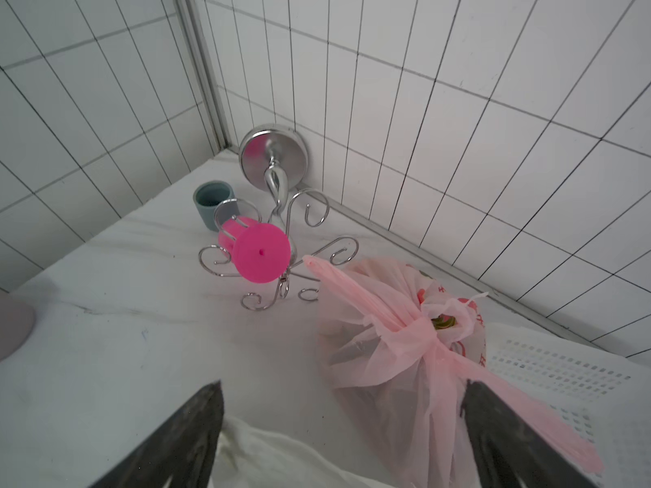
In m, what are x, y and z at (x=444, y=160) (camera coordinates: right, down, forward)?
(0.200, -0.130, 0.443)

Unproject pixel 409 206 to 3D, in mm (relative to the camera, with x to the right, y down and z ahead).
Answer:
(173, -70, 545)

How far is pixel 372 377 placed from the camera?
0.297 metres

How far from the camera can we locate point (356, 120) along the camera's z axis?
0.501 m

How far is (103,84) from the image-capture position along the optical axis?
21.01 inches

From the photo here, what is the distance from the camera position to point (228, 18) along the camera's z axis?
538 mm

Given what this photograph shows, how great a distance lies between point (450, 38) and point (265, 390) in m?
0.530

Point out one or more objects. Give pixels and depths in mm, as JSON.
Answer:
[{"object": "white basket", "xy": [574, 371], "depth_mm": 368}, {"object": "pink bag", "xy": [405, 337], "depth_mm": 270}]

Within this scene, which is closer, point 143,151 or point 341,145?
point 341,145

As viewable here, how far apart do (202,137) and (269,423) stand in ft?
2.191

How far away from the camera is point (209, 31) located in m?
0.591

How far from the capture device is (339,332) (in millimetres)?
392

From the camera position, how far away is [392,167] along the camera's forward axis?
20.26 inches

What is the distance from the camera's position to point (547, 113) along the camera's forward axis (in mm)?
324

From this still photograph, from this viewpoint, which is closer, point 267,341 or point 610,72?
point 610,72

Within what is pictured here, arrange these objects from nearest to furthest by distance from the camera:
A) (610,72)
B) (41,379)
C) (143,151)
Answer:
(610,72) → (41,379) → (143,151)

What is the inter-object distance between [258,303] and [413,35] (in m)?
0.465

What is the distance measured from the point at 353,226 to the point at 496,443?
1.807ft
